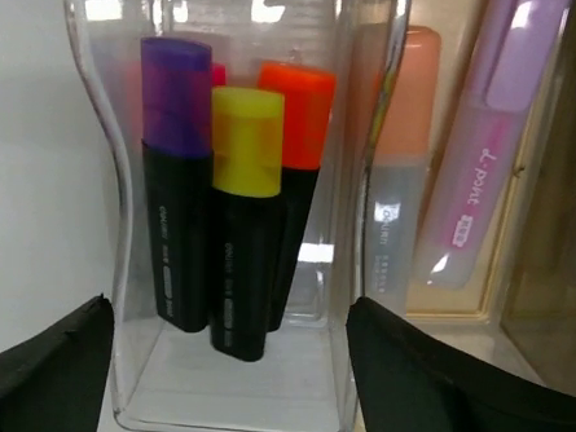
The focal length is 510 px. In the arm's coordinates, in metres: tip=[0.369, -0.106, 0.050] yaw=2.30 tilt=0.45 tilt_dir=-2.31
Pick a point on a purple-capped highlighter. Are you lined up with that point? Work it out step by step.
Purple-capped highlighter: pixel (176, 65)
Spot straight below the gripper: (236, 251)
Offset right in the picture ≈ -0.018 m
Offset up in the picture ≈ 0.064 m
Picture right, in the arm's axes = (cos(yaw), sin(yaw)) = (cos(2.30), sin(2.30)) = (-0.666, 0.746)
Picture up, in the arm's axes = (-sin(yaw), cos(yaw)) = (-0.746, -0.666)
Move = offset right * picture right + offset up * picture up = -0.018 * (-0.666, 0.746) + 0.064 * (-0.746, -0.666) = (-0.036, -0.056) m
New position = tip + move = (0.369, -0.106) + (-0.036, -0.056) = (0.333, -0.162) m
Length of the move = sqrt((-0.036)^2 + (-0.056)^2) = 0.067 m
Lined up (within 0.02 m)? 0.067 >= 0.02, so no
